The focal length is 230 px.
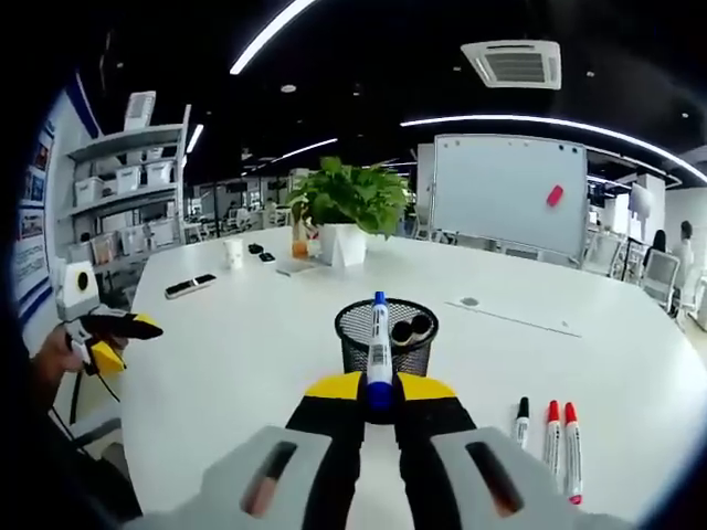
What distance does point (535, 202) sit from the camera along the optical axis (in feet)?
3.039

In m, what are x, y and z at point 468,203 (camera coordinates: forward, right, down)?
(1.178, 0.555, -0.371)

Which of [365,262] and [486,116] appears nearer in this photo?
[365,262]

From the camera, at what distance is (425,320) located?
0.662ft

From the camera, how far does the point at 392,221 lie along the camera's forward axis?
692 mm

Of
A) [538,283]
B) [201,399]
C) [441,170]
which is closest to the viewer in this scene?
[201,399]

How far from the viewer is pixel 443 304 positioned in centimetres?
45.0

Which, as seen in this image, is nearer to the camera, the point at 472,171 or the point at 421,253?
the point at 421,253

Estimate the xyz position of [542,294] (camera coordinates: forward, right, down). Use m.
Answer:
(0.469, 0.441, 0.061)

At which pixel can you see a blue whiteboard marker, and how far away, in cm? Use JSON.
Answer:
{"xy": [379, 342], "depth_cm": 13.6}

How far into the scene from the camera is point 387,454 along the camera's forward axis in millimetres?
155

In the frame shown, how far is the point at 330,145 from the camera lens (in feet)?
15.384

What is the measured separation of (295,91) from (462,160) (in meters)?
2.853

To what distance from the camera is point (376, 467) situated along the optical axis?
0.466 ft

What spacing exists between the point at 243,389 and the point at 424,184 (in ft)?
16.607

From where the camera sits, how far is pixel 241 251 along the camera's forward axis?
0.686 meters

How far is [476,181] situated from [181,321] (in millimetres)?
1369

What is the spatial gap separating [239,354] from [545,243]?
1.291 meters
